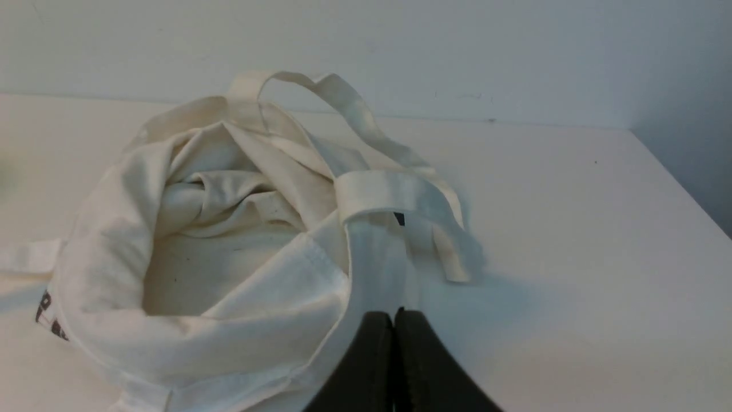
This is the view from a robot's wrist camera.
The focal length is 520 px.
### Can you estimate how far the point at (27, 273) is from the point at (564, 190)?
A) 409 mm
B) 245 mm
A) 409 mm

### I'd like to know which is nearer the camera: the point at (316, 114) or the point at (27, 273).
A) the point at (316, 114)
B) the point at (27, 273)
B) the point at (27, 273)

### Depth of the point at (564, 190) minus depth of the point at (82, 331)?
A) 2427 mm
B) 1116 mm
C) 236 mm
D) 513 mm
C) 236 mm

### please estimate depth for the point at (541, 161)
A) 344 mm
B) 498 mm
B) 498 mm

